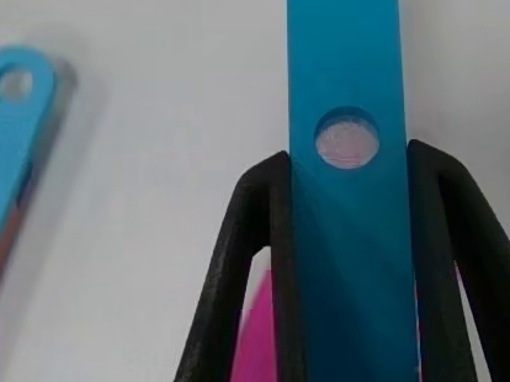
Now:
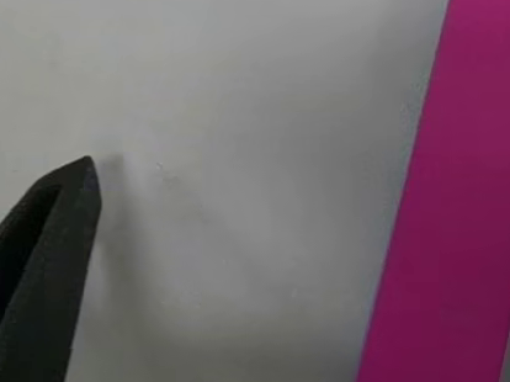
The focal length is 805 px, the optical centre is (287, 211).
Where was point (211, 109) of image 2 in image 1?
out of view
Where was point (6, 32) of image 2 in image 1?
out of view
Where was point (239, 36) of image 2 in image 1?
out of view
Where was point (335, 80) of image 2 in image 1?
out of view
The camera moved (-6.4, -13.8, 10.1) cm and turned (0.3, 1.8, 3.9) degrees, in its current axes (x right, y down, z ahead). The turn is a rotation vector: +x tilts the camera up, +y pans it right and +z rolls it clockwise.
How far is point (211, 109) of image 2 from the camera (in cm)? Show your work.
Same point in image 1: out of view, so can't triangulate
Depth by eye ≈ 13.8 cm
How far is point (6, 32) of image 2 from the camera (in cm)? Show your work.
Same point in image 1: out of view, so can't triangulate
Depth by eye ≈ 14.2 cm
